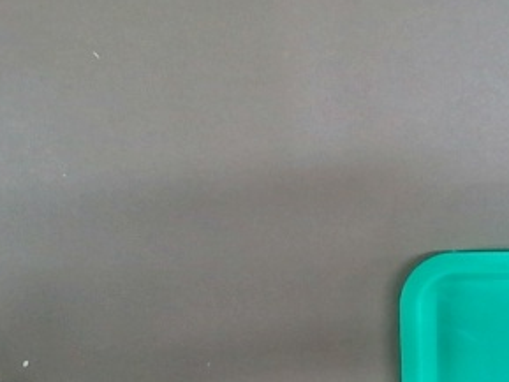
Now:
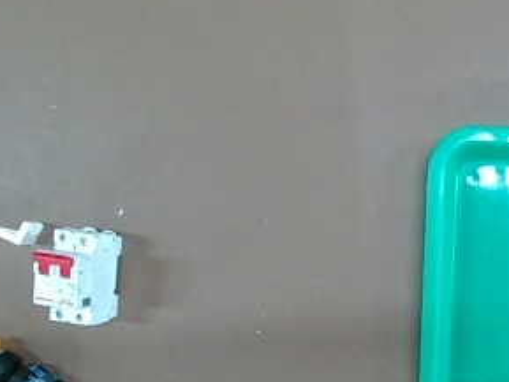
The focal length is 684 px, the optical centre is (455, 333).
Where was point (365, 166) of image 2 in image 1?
[321, 295]
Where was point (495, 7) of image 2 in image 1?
[469, 96]
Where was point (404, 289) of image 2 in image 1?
out of view
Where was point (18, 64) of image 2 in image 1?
out of view
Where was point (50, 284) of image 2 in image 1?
out of view
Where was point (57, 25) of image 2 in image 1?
out of view
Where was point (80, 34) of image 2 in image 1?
out of view
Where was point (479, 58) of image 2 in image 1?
[453, 160]
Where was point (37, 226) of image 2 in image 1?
out of view
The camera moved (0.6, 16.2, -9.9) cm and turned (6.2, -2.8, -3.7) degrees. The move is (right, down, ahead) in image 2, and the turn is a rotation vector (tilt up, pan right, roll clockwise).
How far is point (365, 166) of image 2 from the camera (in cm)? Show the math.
In image 1: (321, 295)
Lens distortion: small
With the camera's turn undone = (321, 295) rotated by (-6.2, 2.8, 3.7) degrees = (356, 362)
Parallax in y = 362 − 166 = 196 px
Pixels from centre = 362 − 333 = 29 px
Depth = (focal length × move down − pixels from centre × move ahead) / parallax = (684 × 16.2 − 29 × (-9.9)) / 196 = (11080.8 − (-287.1)) / 196 = 11367.9 / 196 = 58.0 cm
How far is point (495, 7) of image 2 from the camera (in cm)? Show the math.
In image 1: (469, 96)
Lens distortion: small
With the camera's turn undone = (469, 96) rotated by (-6.2, 2.8, 3.7) degrees = (514, 178)
Parallax in y = 178 − 7 = 171 px
Pixels from centre = 178 − 333 = -155 px
Depth = (focal length × move down − pixels from centre × move ahead) / parallax = (684 × 16.2 − (-155) × (-9.9)) / 171 = (11080.8 − 1534.5) / 171 = 9546.3 / 171 = 55.8 cm
